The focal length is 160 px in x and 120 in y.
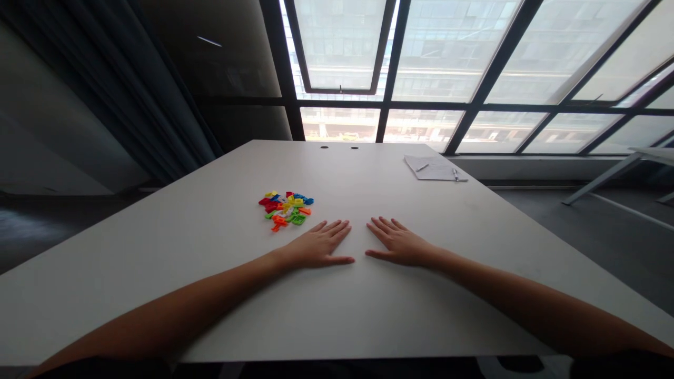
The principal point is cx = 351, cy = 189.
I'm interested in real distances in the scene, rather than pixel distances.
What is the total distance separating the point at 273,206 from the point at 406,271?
41.3 cm

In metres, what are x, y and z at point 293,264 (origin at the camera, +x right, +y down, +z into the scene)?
(-0.110, 0.191, 0.315)

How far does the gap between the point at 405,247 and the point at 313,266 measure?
0.20 metres

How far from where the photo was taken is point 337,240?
1.282 ft

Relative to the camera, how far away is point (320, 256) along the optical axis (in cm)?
33.6

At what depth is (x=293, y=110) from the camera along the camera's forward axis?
1484 millimetres

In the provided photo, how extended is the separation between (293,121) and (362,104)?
0.66m

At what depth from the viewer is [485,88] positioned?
137.4cm

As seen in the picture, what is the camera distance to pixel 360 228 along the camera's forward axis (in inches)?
17.64

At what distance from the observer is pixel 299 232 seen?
16.99 inches

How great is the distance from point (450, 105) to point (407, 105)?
0.41 m

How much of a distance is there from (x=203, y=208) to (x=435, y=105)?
2048 mm

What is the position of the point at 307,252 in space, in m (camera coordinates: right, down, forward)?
(-0.087, 0.171, 0.336)

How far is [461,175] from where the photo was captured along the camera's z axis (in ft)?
2.39

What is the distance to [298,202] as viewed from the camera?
0.52 meters

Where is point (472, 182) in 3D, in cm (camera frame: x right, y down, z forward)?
(51.6, -4.0, 69.5)

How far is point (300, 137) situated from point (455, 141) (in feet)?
5.28

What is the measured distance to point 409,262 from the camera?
335 millimetres
